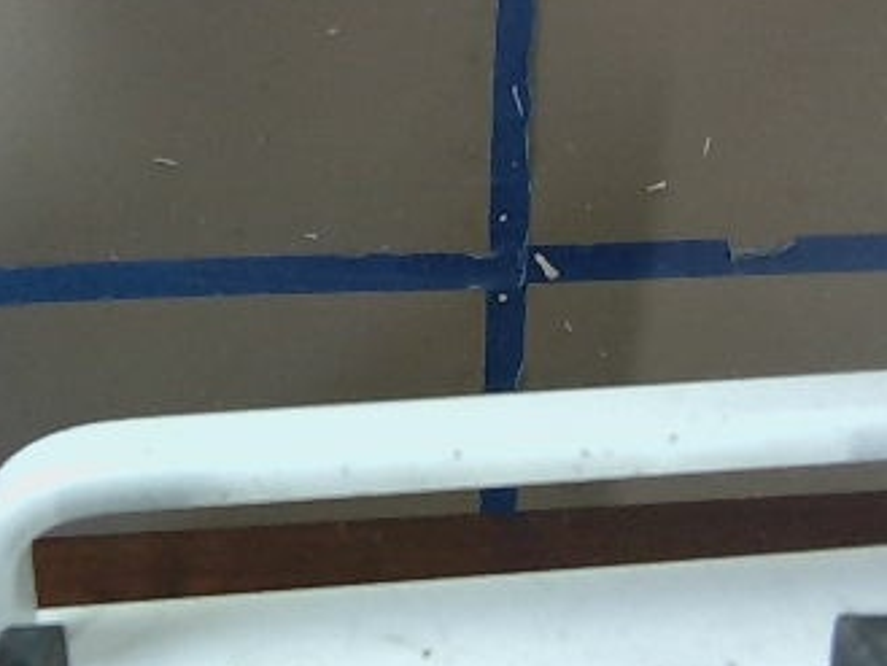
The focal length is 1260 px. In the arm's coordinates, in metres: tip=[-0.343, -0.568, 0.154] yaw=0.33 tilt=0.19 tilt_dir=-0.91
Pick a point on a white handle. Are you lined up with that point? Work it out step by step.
White handle: at (559, 438)
Spot straight below the gripper: (417, 478)
Offset right in the picture ≈ 0.020 m
Offset up in the picture ≈ 0.011 m
Picture right, in the arm's axes = (cos(yaw), sin(yaw)) = (cos(0.33), sin(0.33)) = (0.946, 0.324)
Picture up, in the arm's axes = (-sin(yaw), cos(yaw)) = (-0.324, 0.946)
Move = offset right × picture right + offset up × picture up = 0.020 × (0.946, 0.324) + 0.011 × (-0.324, 0.946) = (0.015, 0.017) m
Target = tip + move = (-0.343, -0.568) + (0.015, 0.017) = (-0.328, -0.551) m
Length of the move = √(0.015² + 0.017²) = 0.023 m
Lined up (within 0.02 m)? 0.023 ≥ 0.02, so no
